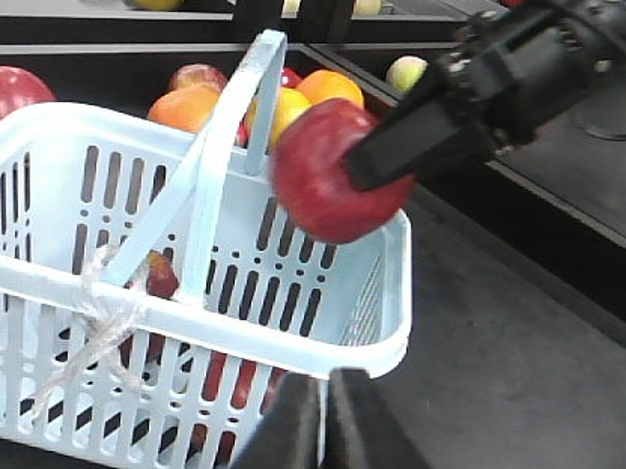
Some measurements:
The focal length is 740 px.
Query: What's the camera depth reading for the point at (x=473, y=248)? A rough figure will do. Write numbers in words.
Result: Eight hundred twenty-one millimetres.
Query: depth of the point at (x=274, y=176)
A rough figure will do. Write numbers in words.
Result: Four hundred twelve millimetres.
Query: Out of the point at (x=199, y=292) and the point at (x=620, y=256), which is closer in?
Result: The point at (x=199, y=292).
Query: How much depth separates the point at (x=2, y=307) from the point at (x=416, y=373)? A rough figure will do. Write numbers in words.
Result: Two hundred eighteen millimetres.
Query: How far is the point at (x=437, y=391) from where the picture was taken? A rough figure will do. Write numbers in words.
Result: Five hundred ninety-eight millimetres.
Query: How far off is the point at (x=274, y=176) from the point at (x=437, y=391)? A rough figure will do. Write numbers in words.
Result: Two hundred seventy-two millimetres.
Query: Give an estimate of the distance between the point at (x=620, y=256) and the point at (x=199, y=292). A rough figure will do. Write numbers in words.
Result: Five hundred fifty millimetres.
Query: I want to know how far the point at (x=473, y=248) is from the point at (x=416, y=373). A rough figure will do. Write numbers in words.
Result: Two hundred fifty millimetres.
